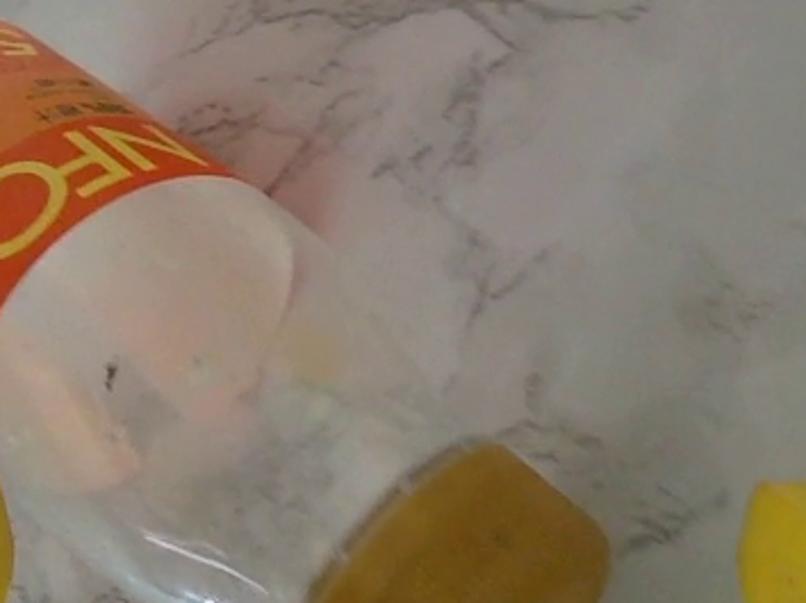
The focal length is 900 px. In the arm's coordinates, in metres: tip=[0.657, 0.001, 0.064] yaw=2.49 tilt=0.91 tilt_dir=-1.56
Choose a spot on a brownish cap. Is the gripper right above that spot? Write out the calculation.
Brownish cap: pixel (451, 590)
Going straight down, the gripper lands at: (387, 519)
Offset right in the image ≈ 0.007 m
Offset up in the image ≈ -0.006 m
Image right, in the arm's axes = (cos(yaw), sin(yaw)) = (cos(2.49), sin(2.49)) = (-0.795, 0.606)
Image up, in the arm's axes = (-sin(yaw), cos(yaw)) = (-0.606, -0.795)
Move = offset right * image right + offset up * image up = 0.007 * (-0.795, 0.606) + (-0.006) * (-0.606, -0.795) = (-0.002, 0.009) m
Target = tip + move = (0.657, 0.001) + (-0.002, 0.009) = (0.655, 0.010) m
Length of the move = sqrt((-0.002)^2 + 0.009^2) = 0.009 m
Lined up (within 0.02 m)? 0.009 < 0.02, so yes
